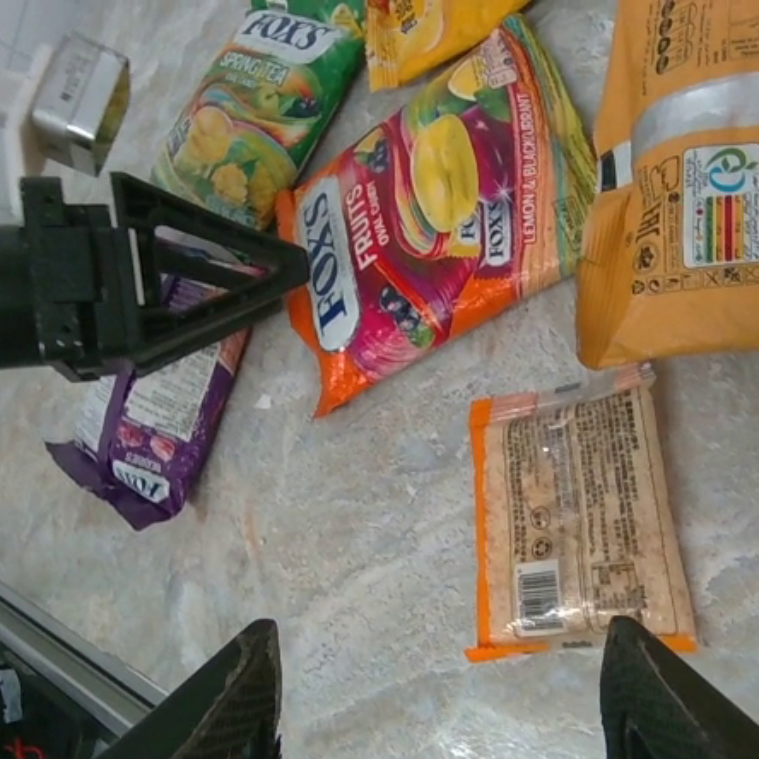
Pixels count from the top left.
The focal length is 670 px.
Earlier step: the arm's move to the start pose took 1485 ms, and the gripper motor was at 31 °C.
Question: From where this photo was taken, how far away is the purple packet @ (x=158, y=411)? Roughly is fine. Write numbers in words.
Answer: Thirty-seven centimetres

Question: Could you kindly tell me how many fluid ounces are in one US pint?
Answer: 16 fluid ounces

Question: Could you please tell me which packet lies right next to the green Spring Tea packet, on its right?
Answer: The red and orange Fox's Fruits packet lies to the right of the green one.

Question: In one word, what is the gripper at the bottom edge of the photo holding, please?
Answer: Nothing

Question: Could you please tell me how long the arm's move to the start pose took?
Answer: 1485 ms

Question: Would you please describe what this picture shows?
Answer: Several colourful sweet and snack packets lie on a grey marbled surface, with black gripper fingers at the bottom and another black gripper reaching in from the left.

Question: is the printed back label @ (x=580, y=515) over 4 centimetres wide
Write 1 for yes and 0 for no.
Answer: 1

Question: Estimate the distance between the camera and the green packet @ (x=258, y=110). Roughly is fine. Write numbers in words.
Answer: Thirty-seven centimetres

